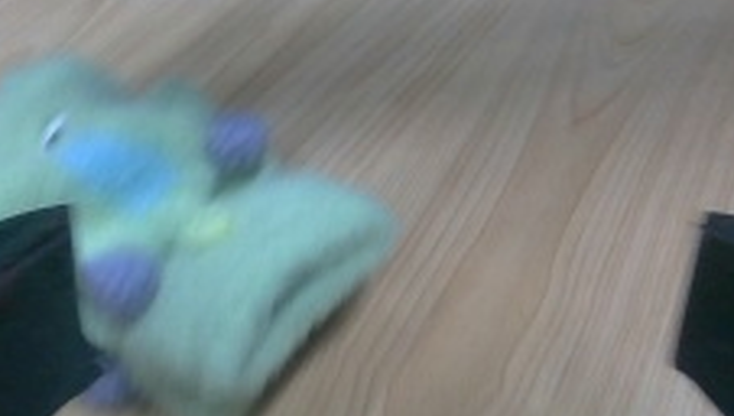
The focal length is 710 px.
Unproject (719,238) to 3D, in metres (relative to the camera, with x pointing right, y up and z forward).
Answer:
(0.041, -0.004, 0.086)

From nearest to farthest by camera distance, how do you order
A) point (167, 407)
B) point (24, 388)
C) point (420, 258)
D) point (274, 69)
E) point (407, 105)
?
point (24, 388) → point (167, 407) → point (420, 258) → point (407, 105) → point (274, 69)

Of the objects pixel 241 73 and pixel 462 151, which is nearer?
pixel 462 151

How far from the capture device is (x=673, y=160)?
20.4 centimetres

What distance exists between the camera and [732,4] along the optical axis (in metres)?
0.259

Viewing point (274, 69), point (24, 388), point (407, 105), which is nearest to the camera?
point (24, 388)

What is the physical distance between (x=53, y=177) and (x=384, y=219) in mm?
80

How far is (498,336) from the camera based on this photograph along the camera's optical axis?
0.167 m

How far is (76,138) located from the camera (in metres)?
0.159

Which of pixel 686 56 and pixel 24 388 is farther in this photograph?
pixel 686 56

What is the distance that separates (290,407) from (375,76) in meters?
0.130

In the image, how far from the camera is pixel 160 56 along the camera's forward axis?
0.274 m

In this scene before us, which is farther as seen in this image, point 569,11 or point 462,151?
point 569,11

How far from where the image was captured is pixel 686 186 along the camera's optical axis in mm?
197

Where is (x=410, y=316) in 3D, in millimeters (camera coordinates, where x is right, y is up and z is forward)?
(10, -27, 173)

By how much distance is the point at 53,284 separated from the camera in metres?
0.083

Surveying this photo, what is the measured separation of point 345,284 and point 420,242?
1.24 inches

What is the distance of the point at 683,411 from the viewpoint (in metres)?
0.150

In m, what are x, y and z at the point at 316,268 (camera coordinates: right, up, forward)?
(-0.012, -0.014, 0.163)

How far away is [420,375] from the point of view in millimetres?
161

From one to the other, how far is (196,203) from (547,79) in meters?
0.130

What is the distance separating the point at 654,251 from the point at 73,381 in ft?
0.472

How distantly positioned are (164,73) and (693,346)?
22.1cm
